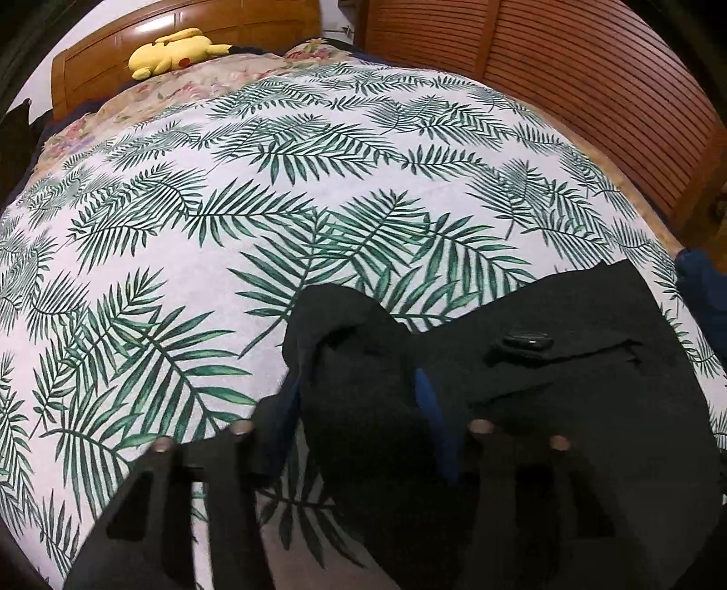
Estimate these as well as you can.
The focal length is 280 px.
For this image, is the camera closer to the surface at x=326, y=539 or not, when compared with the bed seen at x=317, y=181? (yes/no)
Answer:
Yes
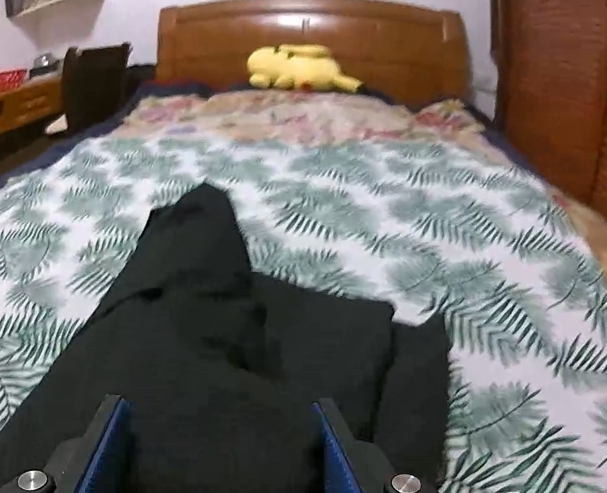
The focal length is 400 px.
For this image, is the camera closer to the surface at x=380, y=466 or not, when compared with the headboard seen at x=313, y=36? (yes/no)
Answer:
Yes
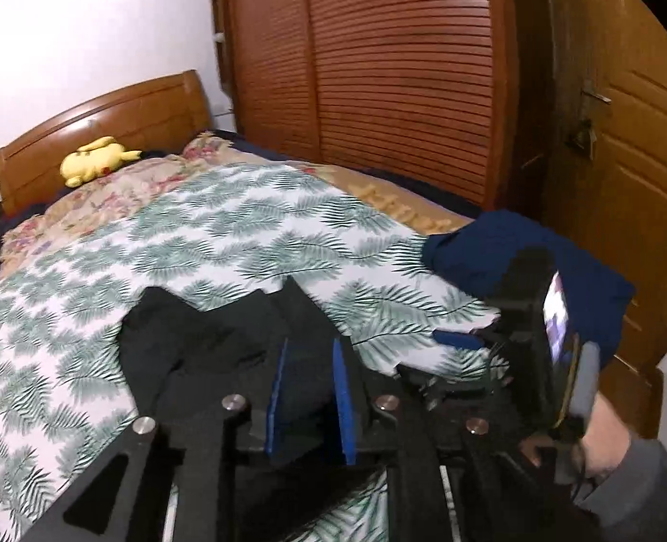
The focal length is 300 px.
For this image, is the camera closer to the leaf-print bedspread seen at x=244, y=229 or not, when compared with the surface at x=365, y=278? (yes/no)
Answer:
No
